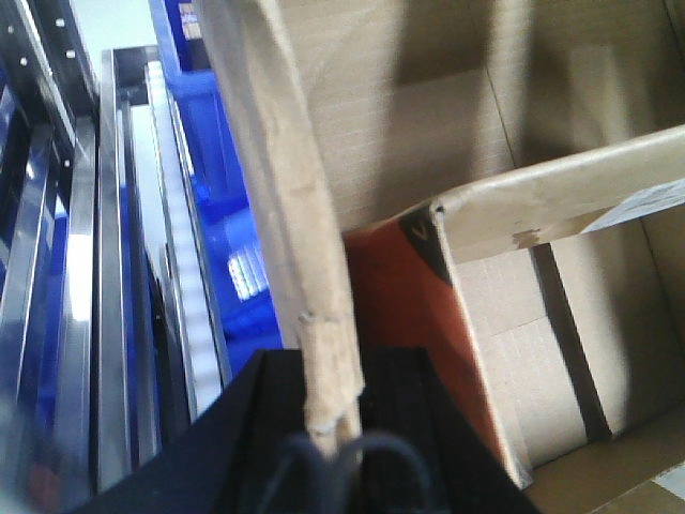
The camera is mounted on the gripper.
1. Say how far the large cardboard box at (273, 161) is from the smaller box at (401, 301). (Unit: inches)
3.7 inches.
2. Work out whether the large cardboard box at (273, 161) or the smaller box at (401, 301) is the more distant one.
The smaller box.
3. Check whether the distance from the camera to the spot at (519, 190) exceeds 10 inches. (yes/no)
No.
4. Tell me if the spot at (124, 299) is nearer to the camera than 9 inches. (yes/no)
No.
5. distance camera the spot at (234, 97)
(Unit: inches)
4.6 inches.
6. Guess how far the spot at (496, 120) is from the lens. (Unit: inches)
12.5 inches.
